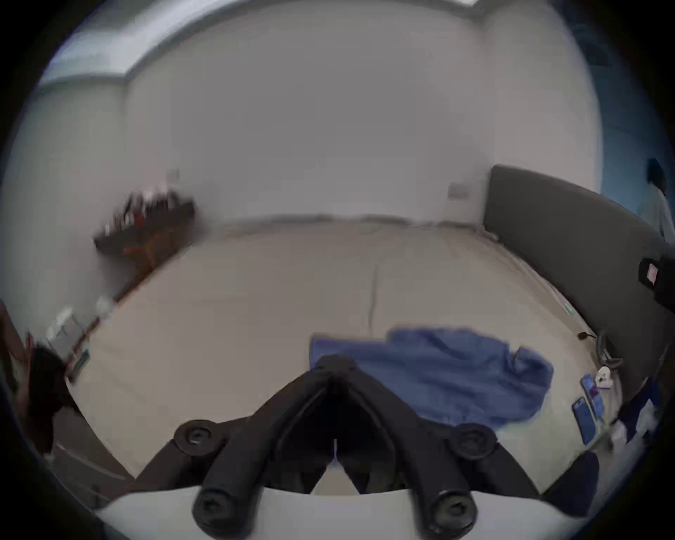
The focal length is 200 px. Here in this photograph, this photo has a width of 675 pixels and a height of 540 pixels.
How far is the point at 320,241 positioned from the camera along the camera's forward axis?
39.93 inches

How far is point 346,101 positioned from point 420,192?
738mm

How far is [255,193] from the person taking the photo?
121.8cm

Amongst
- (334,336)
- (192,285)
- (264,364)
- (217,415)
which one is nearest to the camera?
(217,415)

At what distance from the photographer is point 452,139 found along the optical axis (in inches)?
37.92

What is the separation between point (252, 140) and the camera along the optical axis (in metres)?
1.027

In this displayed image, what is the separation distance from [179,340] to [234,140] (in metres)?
1.231

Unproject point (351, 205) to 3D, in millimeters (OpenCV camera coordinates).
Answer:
(89, -422, 1251)

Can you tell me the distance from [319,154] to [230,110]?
70.5 centimetres

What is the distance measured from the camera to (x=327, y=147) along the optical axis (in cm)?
106.0

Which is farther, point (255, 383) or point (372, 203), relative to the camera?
point (372, 203)

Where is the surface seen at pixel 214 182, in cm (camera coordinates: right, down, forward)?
(-87.8, -63.1, 116.8)

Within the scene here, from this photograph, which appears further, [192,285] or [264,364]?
[192,285]

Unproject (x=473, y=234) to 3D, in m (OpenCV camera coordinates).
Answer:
(0.949, -0.254, 1.183)

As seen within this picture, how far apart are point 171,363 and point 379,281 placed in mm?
707

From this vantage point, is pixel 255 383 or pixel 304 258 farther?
pixel 304 258

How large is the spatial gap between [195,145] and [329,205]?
111.4 centimetres

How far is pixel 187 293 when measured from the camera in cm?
62.0

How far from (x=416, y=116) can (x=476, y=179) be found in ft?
1.947

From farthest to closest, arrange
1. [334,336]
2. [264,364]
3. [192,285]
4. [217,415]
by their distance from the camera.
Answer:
[192,285]
[334,336]
[264,364]
[217,415]

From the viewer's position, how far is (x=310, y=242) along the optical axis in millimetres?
1005

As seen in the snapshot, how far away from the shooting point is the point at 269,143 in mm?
1048

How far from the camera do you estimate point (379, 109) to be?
920 mm
